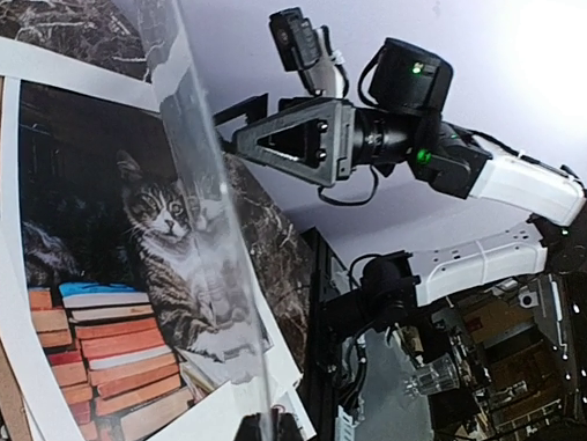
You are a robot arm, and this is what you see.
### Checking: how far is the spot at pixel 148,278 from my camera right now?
31 cm.

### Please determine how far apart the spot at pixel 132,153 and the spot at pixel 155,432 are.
26 cm.

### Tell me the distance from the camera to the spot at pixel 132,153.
37 cm.

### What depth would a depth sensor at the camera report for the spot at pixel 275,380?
39 cm.

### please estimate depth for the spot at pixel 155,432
24 cm.

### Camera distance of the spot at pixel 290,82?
61 cm.

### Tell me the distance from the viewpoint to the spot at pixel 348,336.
56 cm.

